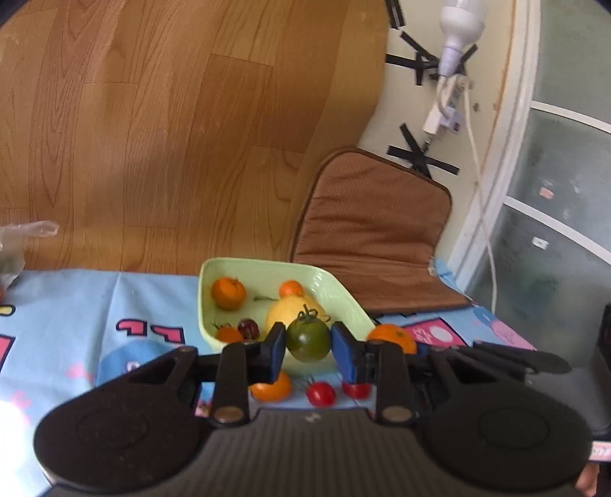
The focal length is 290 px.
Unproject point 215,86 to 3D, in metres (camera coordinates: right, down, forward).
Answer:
(-0.126, -0.230, 0.304)

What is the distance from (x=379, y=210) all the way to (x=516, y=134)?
447mm

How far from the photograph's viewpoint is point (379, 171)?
47.4 centimetres

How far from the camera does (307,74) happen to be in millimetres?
338

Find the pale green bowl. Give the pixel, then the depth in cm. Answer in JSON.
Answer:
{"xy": [267, 269], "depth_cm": 36.8}

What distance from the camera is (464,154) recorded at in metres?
0.571

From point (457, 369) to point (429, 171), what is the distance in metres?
0.554

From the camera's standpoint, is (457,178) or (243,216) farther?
(457,178)

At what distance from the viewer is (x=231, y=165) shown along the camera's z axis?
15.03 inches

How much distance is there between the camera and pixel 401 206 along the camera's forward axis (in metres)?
0.531

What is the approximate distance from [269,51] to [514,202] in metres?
0.629

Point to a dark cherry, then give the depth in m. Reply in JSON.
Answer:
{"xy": [248, 327], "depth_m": 0.273}

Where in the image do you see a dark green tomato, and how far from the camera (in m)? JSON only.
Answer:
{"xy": [308, 340], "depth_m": 0.143}

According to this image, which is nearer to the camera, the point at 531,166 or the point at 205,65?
the point at 205,65

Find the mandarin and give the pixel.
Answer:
(393,337)

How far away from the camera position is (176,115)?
30.6cm

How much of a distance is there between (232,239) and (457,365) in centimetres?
41.0

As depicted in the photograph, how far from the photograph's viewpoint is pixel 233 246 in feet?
1.472

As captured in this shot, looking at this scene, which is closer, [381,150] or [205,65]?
[205,65]

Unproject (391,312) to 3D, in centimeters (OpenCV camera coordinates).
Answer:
(12.0, 7.5, 41.8)

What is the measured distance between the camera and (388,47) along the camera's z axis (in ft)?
1.251
